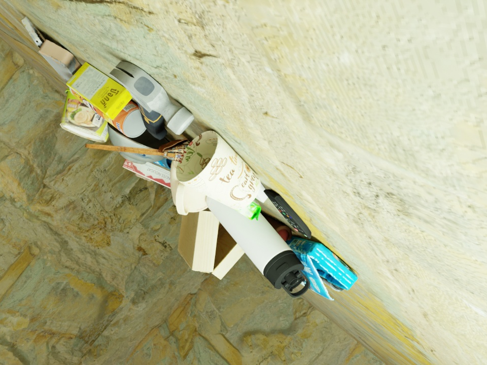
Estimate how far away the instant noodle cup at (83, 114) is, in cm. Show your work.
Edge pixels: (63, 106), (106, 141)
Real size across the line of sight: about 13.6 cm
Size in the image = sqrt((106 - 63)^2 + (141 - 106)^2) = 55 px
Focal length: about 470 px
Distance from the camera = focal length * real size / size in the image = 470 * 13.6 / 55 = 116.2 cm
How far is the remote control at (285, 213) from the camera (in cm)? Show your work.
Edge pixels: (267, 189), (309, 238)
Real size across the line of sight: about 9.9 cm
Size in the image = sqrt((309 - 267)^2 + (238 - 189)^2) = 65 px
Distance from the camera = focal length * real size / size in the image = 470 * 9.9 / 65 = 71.6 cm
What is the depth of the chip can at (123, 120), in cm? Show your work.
Edge pixels: (81, 97), (134, 138)
Real size across the line of sight: about 13.9 cm
Size in the image = sqrt((134 - 81)^2 + (138 - 97)^2) = 67 px
Distance from the camera = focal length * real size / size in the image = 470 * 13.9 / 67 = 97.5 cm
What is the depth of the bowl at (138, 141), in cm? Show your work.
Edge pixels: (108, 130), (169, 141)
Real size across the line of sight: about 13.3 cm
Size in the image = sqrt((169 - 108)^2 + (141 - 130)^2) = 62 px
Distance from the camera = focal length * real size / size in the image = 470 * 13.3 / 62 = 100.8 cm
